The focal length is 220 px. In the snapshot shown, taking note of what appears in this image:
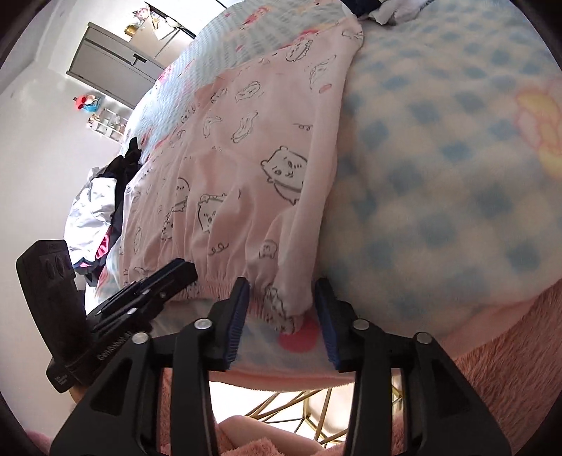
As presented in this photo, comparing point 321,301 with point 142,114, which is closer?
point 321,301

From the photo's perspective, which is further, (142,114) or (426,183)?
(142,114)

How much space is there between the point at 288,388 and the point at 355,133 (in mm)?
193

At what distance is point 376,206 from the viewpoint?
0.315ft

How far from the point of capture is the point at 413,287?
0.263 ft

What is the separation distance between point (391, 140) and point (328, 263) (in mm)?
72

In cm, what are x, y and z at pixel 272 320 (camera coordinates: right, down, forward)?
(-0.5, 5.4, 11.9)

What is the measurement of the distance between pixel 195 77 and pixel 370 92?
64.7cm

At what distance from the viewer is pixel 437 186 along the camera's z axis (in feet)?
0.24

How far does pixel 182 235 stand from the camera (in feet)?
0.64

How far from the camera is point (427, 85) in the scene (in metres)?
0.08

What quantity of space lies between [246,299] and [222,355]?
0.148 ft

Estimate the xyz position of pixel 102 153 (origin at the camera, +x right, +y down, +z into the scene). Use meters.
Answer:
(-2.207, -0.945, 1.885)

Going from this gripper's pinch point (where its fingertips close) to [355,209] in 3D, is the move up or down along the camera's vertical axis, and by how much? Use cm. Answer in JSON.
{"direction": "up", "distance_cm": 4.6}

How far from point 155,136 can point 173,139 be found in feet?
0.78

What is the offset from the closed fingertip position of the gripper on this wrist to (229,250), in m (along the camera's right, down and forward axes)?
(-0.037, -0.021, 0.023)

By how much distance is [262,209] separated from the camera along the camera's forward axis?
143 mm

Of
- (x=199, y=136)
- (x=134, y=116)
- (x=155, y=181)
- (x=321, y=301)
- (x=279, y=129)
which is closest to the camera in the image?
(x=321, y=301)

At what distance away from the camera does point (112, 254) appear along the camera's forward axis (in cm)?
33.7

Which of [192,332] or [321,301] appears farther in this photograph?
[321,301]

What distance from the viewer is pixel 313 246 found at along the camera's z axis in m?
0.11

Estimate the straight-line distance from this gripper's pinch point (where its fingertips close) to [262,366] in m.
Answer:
0.07

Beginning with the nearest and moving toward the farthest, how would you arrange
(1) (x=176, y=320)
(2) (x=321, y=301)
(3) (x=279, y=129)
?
(2) (x=321, y=301)
(3) (x=279, y=129)
(1) (x=176, y=320)

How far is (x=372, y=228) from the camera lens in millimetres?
97

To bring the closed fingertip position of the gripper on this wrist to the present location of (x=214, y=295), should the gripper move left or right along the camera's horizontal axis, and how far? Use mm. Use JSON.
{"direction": "left", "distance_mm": 54}

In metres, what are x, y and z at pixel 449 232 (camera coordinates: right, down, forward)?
(0.070, 0.001, 0.069)

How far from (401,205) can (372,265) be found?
0.03 metres
